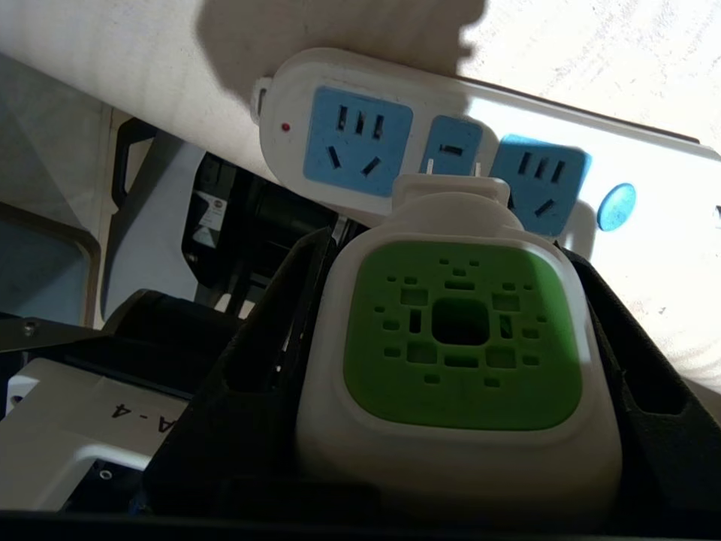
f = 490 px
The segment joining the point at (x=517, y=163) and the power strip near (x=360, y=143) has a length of 6.3 cm.
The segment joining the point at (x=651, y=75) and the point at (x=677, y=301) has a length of 10.3 cm.
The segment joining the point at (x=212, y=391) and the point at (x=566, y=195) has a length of 16.2 cm.
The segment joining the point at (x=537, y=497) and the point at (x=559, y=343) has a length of 2.5 cm.
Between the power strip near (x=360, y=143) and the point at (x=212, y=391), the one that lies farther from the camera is the power strip near (x=360, y=143).
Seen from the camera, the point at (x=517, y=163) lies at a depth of 19.2 cm.
